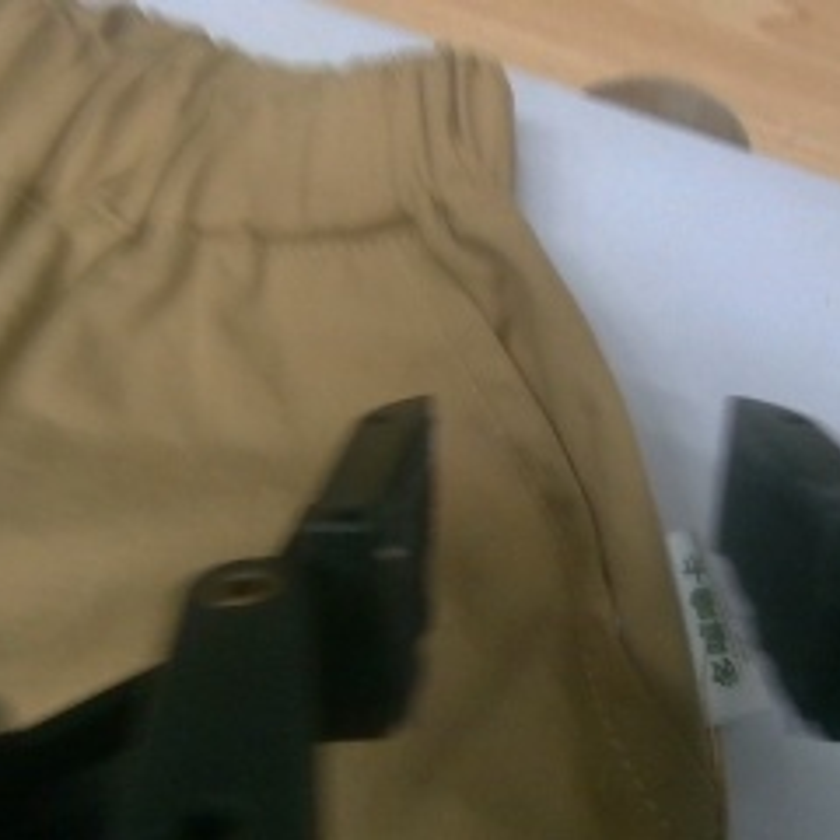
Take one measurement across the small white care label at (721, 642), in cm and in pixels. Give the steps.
Physical size ≈ 2.2 cm
Edges: (695, 541), (740, 714)
Size in pixels = √((740 - 695)² + (714 - 541)²) = 179 px
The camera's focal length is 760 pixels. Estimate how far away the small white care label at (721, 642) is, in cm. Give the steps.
Depth = focal length · physical size / size in pixels = 760 · 2.2 / 179 = 9.3 cm
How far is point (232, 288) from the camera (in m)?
0.133
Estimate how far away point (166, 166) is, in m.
0.153
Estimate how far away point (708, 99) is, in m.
0.198
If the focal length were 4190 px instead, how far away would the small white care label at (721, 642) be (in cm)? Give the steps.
Depth = focal length · physical size / size in pixels = 4190 · 2.2 / 179 = 51.5 cm
